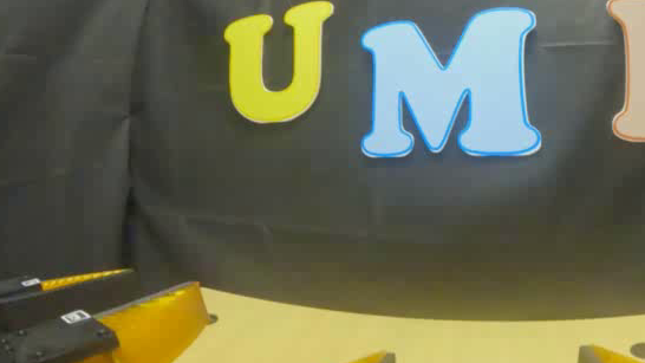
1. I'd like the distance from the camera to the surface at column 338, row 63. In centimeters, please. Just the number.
81.0
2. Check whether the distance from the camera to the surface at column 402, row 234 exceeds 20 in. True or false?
True
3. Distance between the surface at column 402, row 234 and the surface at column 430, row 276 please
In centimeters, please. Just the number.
11.0
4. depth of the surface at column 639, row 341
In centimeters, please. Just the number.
42.1
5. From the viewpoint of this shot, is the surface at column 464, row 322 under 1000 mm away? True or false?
True
